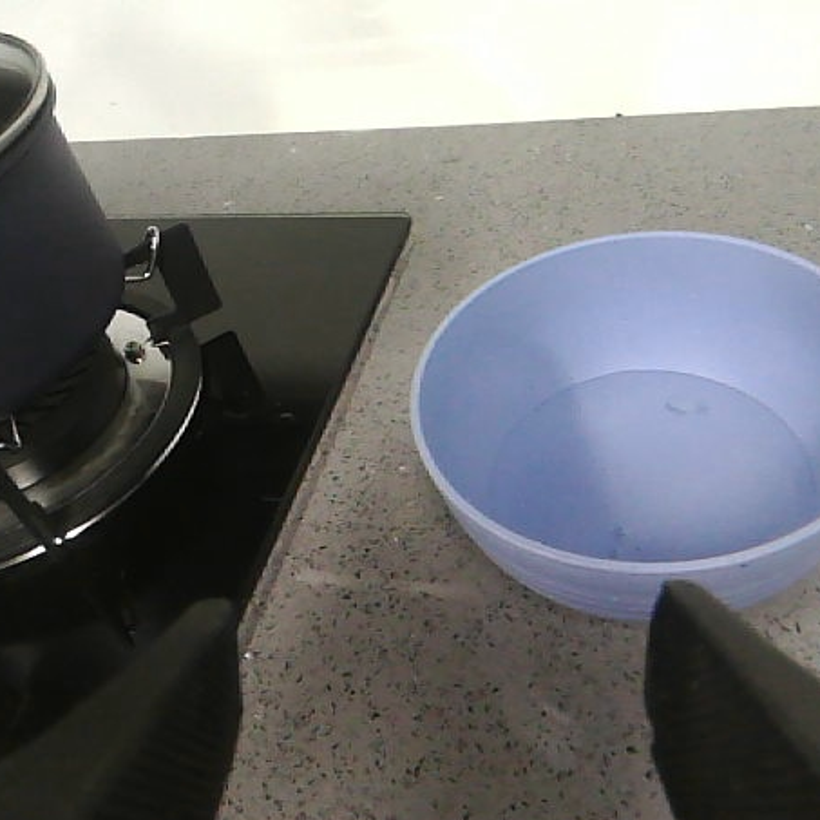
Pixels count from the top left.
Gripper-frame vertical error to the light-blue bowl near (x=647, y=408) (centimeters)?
down by 4.7cm

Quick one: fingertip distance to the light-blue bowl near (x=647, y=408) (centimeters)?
24.1cm

